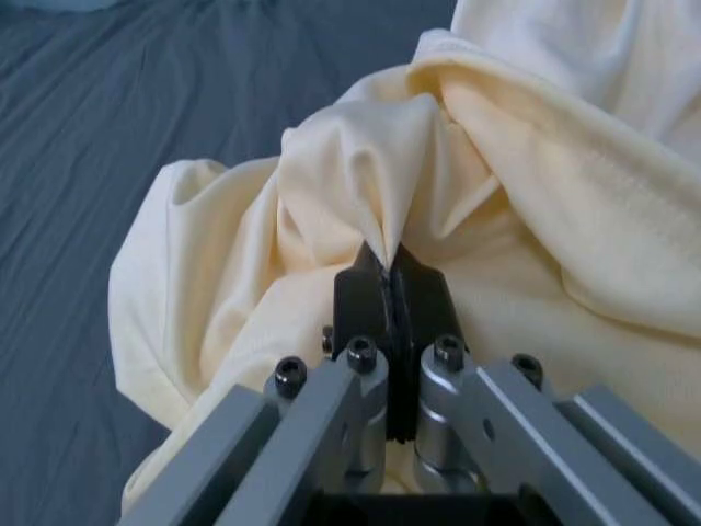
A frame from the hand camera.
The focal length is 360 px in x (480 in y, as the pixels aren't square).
farther target (the point at [176, 79], the point at [84, 444]): the point at [176, 79]
more distant: the point at [35, 444] or the point at [67, 328]: the point at [67, 328]
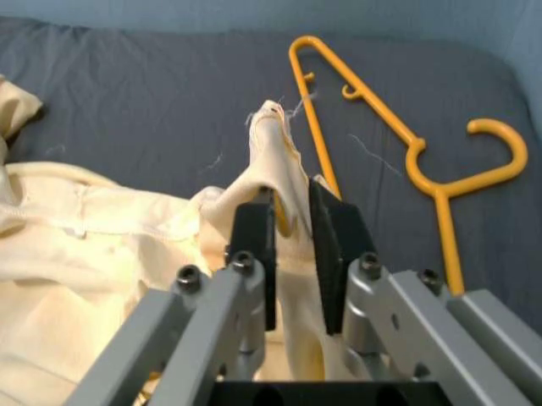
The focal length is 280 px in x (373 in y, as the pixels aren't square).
farther target (the point at [263, 223], the point at [27, 99]): the point at [27, 99]
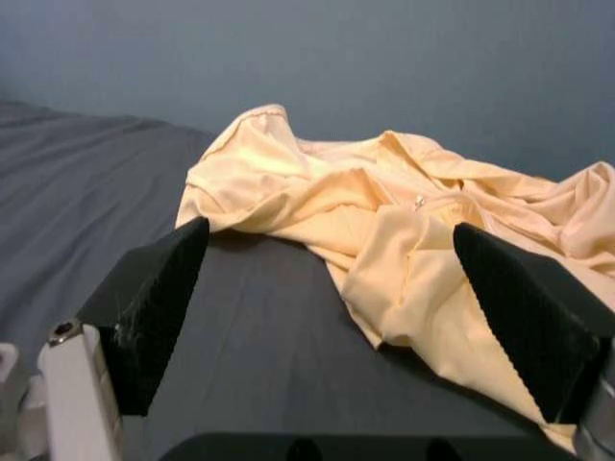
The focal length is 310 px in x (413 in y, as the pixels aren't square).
farther target (the point at [218, 359], the point at [555, 404]): the point at [218, 359]
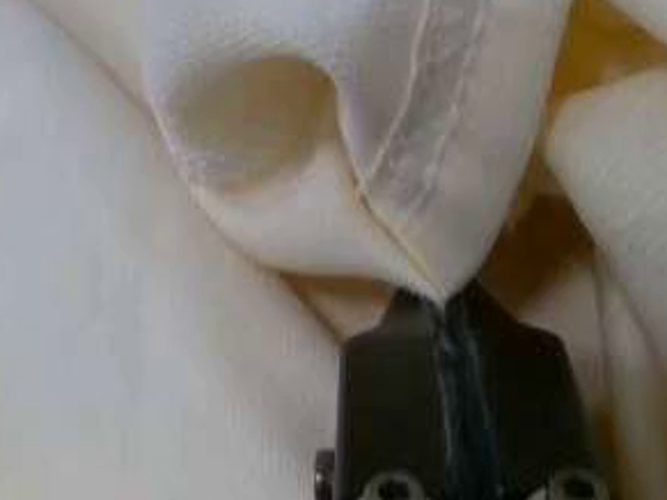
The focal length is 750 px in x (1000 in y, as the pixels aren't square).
farther target (the point at [287, 299], the point at [429, 407]): the point at [287, 299]
